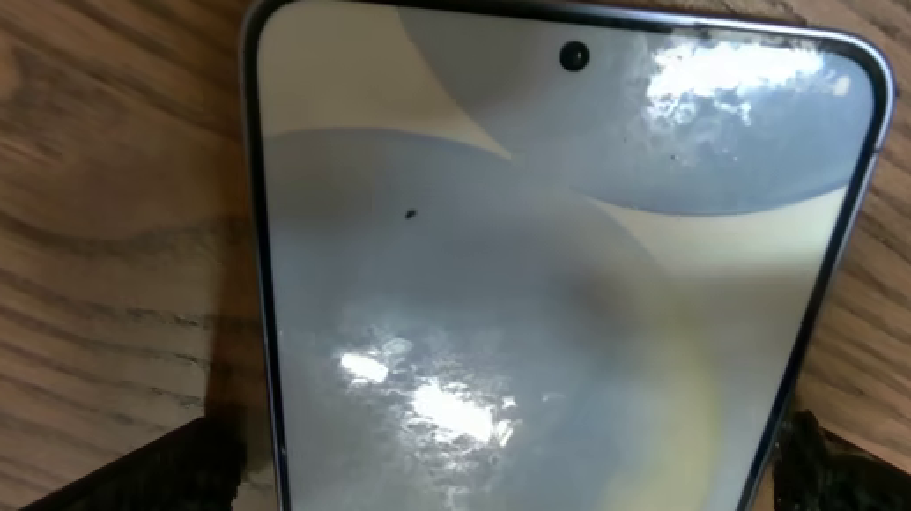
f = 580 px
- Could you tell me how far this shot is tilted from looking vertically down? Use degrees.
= 25
